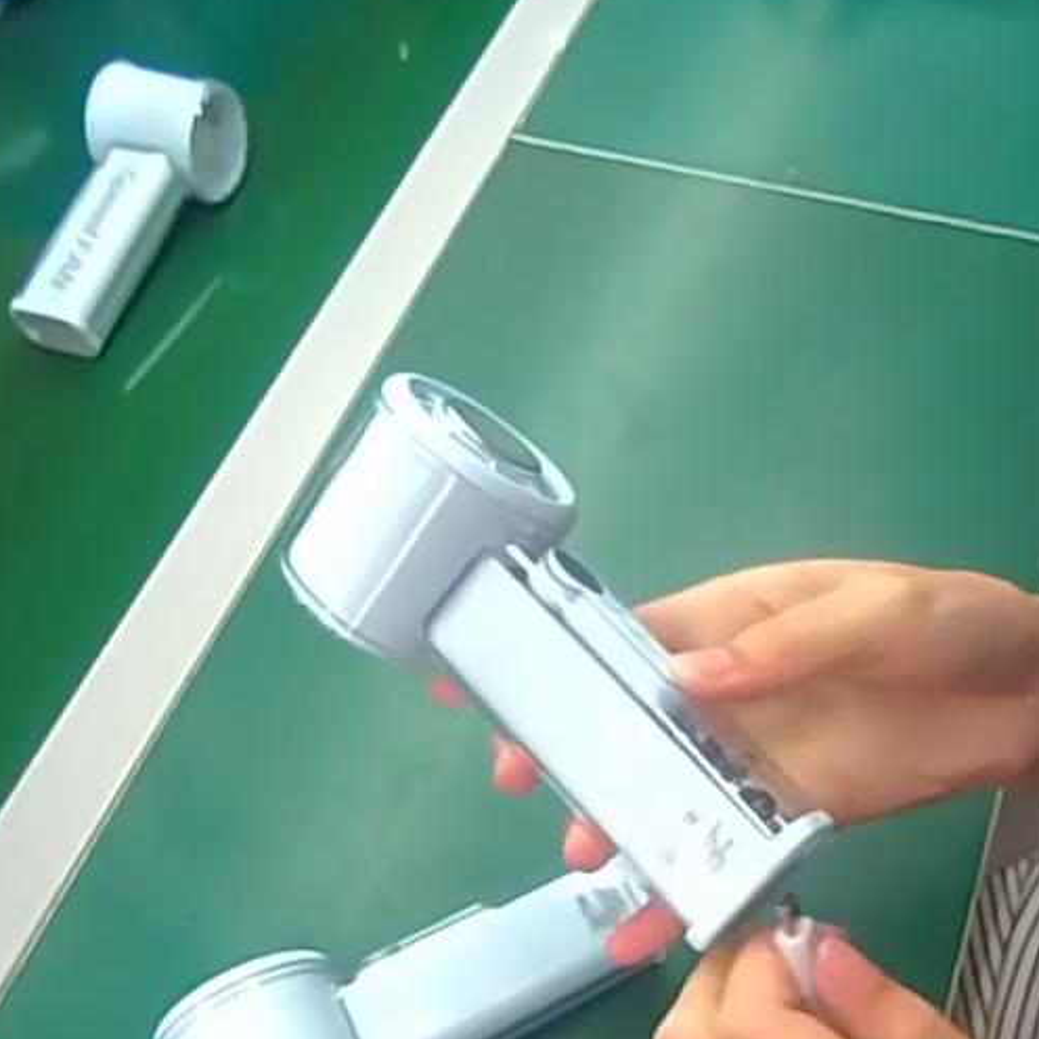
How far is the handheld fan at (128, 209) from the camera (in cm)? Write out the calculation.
Endpoints: (187, 77), (84, 359)
True size ≈ 14.1 cm
Size in pixels = √((187 − 84)² + (359 − 77)²) = 300 px
Focal length ≈ 1230 px
Distance = focal length × true size / size in pixels = 1230 × 14.1 / 300 = 57.8 cm
